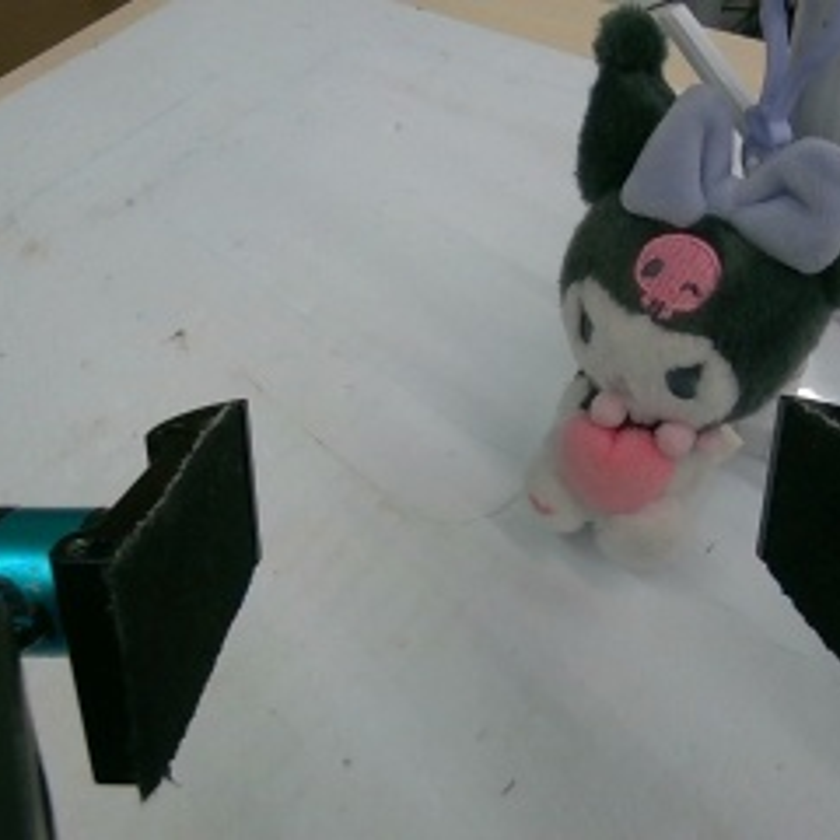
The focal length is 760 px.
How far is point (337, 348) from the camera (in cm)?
30.0
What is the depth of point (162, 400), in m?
0.302
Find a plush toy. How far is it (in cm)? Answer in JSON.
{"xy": [722, 257], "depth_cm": 16.5}
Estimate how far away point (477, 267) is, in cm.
31.1
